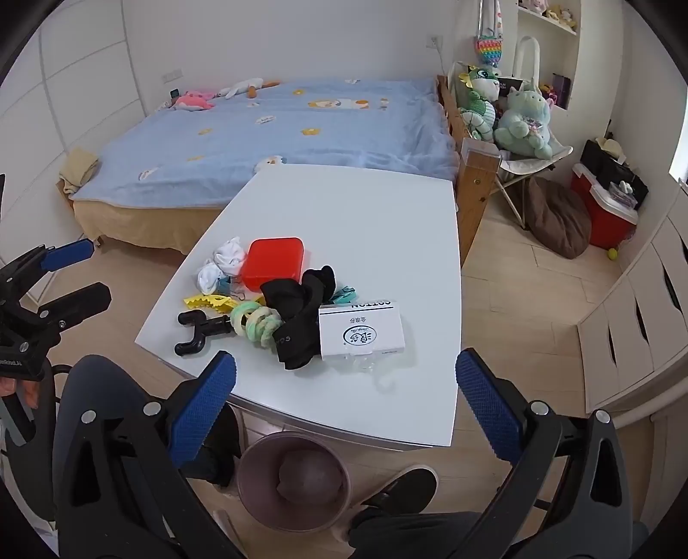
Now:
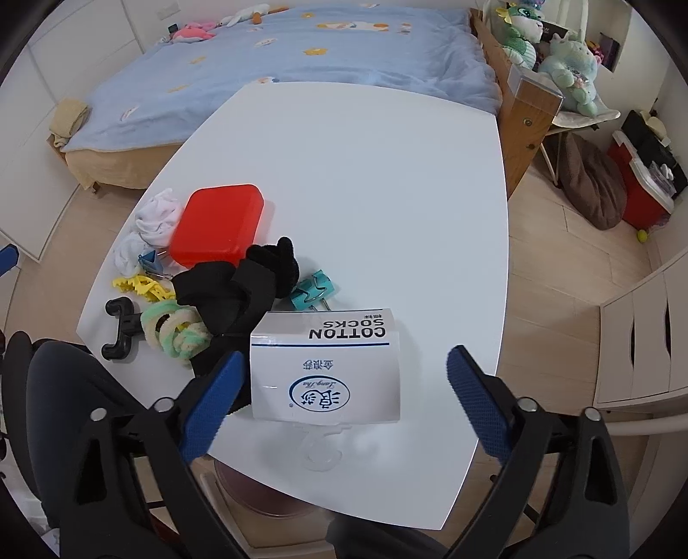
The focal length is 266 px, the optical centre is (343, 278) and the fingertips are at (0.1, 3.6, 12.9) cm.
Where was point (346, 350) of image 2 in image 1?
[371, 311]
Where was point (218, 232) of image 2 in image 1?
[279, 265]
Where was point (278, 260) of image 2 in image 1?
[325, 277]
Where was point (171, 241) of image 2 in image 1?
[241, 271]
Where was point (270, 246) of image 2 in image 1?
[318, 270]
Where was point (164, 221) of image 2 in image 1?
[235, 258]
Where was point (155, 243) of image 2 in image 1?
[228, 271]
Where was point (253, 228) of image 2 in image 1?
[300, 264]
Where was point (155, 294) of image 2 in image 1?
[230, 305]
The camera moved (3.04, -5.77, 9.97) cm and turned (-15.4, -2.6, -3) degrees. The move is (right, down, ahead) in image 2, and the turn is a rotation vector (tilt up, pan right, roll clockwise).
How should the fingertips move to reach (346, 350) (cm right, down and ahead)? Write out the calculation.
In image 1: (371, 311)
Lens distortion: small
Corrected for the turn = (371, 311) rotated by (15.4, 2.6, 3) degrees = (384, 241)
Parallax in y = 241 − 350 = -109 px
Pixels from centre = 241 − 278 = -37 px
Depth = (focal length × move down − pixels from centre × move ahead) / parallax = (266 × (-5.77) − (-37) × 9.97) / (-109) = (-1534.82 − (-368.89)) / (-109) = -1165.93 / (-109) = 10.7 cm
Right of the camera = (x − centre x) × depth / focal length = (346 − 343) × 10.7 / 266 = 0.1 cm
Down from the camera = (y − centre y) × depth / focal length = (350 − 278) × 10.7 / 266 = 2.9 cm
From the fingertips = (right, down, depth) − fingertips = (0.1, 2.9, 10.7) − (0.1, 3.6, 12.9) = (0.0, -0.7, -2.2) cm
Would closing now pinch that exact spot? maybe
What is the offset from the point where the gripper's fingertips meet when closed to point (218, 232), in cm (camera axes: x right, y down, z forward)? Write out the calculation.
In image 1: (279, 265)
Lens distortion: too large to triangulate
Depth ≈ 15.8 cm
Right of the camera ≈ -8.2 cm
Down from the camera ≈ -3.0 cm
From the fingertips = (right, down, depth) − fingertips = (-8.2, -3.0, 15.8) − (0.1, 3.6, 12.9) = (-8.3, -6.6, 2.9) cm
Would closing now pinch that exact spot? no
